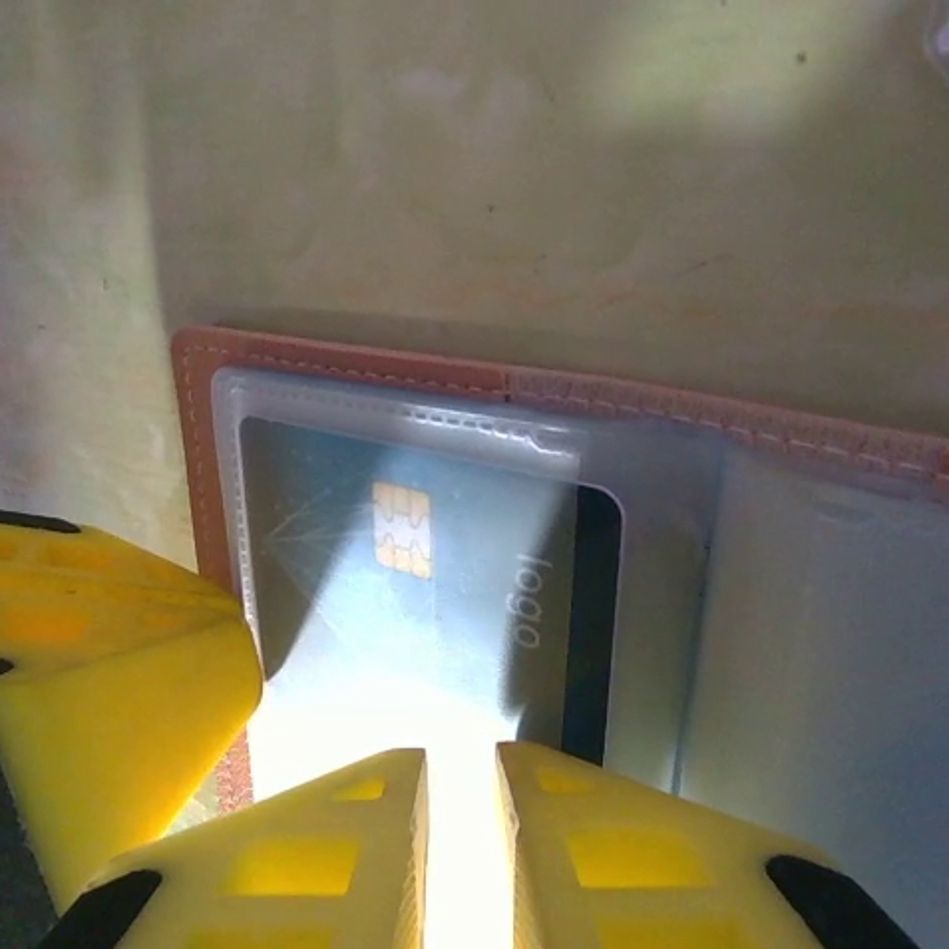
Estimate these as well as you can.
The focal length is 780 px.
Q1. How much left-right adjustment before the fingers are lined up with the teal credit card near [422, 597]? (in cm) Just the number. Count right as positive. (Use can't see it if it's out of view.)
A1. -0.5

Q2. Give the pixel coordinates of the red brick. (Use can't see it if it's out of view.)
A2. can't see it

